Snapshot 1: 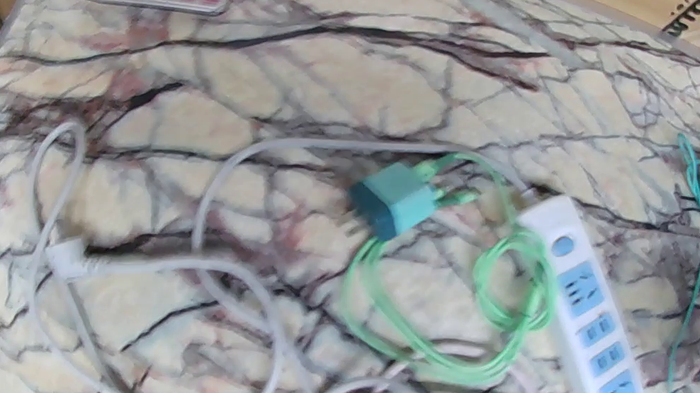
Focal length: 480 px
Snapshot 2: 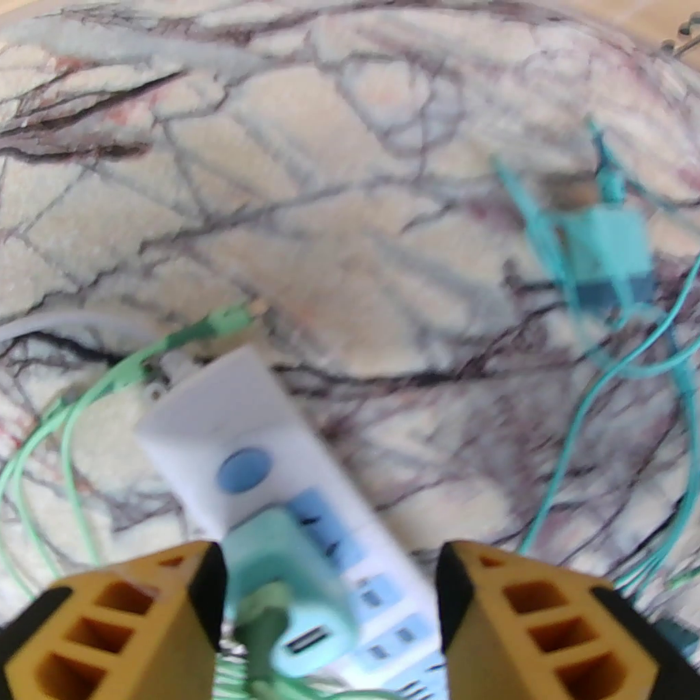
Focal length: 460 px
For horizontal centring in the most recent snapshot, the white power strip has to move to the right.
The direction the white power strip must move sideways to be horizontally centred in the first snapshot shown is left.
